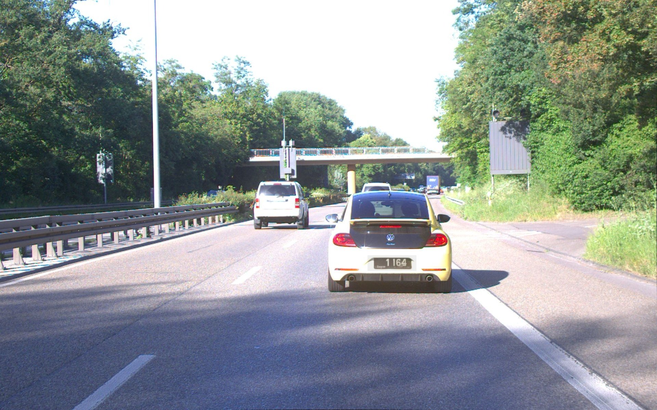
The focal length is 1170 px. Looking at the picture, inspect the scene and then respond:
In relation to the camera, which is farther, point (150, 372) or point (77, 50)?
point (77, 50)

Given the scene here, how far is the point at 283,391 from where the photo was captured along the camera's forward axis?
29.4 feet

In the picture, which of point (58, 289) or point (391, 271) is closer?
point (391, 271)

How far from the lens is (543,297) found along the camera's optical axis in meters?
16.9

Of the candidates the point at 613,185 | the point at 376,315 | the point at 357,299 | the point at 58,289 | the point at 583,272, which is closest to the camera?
the point at 376,315

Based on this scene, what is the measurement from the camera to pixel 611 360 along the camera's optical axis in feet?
35.0

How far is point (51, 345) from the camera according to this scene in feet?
38.0

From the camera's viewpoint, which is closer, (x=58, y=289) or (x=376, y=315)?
(x=376, y=315)

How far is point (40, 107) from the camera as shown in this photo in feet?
261

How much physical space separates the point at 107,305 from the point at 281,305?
2289mm

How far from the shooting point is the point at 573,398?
880 centimetres

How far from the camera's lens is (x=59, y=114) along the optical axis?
7627cm

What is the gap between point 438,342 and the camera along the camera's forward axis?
11.9m

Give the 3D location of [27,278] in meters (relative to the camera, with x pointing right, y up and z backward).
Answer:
(-5.04, -1.30, -19.78)

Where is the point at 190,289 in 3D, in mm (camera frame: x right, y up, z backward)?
(-2102, -1357, -18124)

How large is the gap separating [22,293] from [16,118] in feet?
201

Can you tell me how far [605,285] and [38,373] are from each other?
37.7ft

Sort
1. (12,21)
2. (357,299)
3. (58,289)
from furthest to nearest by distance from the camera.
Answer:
(12,21), (58,289), (357,299)

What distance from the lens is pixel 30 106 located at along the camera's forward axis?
255ft

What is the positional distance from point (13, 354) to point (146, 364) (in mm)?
1414

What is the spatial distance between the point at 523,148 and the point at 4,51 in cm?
3201

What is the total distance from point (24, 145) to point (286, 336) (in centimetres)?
6534

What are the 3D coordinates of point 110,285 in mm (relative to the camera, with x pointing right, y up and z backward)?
(-3455, -1339, -18724)
